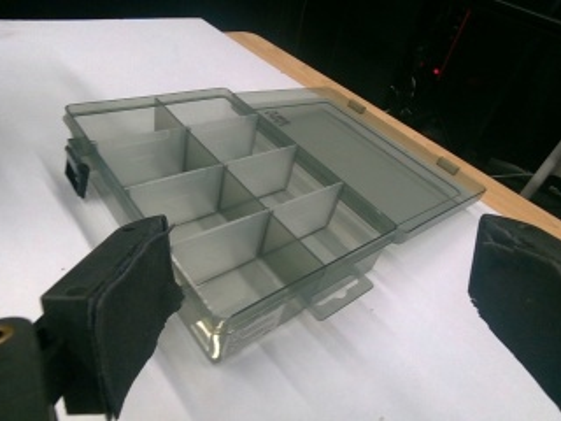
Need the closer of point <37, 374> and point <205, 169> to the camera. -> point <37, 374>
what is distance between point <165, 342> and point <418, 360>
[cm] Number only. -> 13.8
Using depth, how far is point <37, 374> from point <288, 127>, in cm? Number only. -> 34.9
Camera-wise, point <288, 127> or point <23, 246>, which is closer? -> point <23, 246>
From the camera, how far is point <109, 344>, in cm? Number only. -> 6.4
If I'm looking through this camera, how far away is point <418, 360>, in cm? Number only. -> 21.3
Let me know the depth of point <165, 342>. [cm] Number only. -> 19.1
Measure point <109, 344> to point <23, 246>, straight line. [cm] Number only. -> 19.1
